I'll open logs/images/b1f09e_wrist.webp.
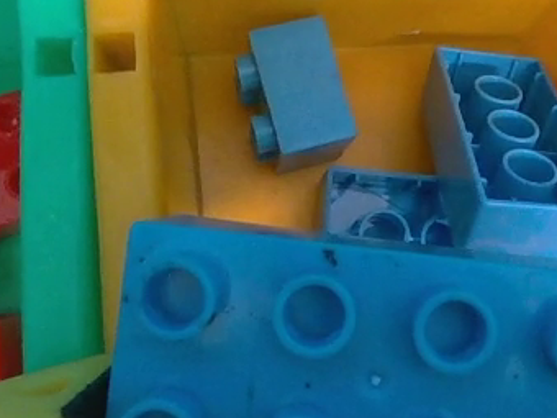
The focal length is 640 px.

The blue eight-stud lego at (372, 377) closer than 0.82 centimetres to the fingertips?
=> No.
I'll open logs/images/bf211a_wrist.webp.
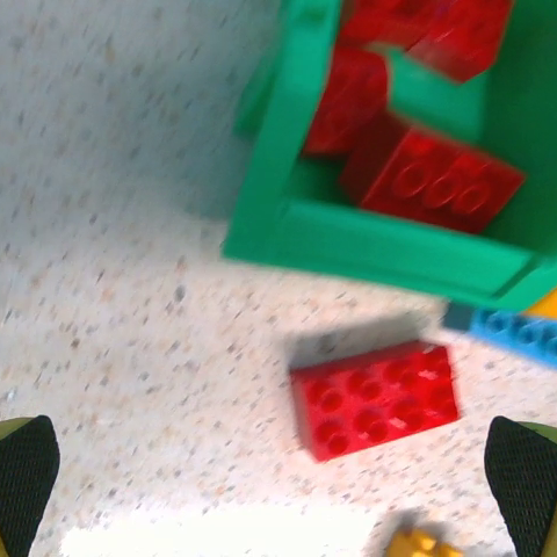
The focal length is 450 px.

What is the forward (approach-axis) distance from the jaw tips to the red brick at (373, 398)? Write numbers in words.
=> Six centimetres.
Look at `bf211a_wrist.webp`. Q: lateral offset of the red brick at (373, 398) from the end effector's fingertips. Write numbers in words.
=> Four centimetres to the right.
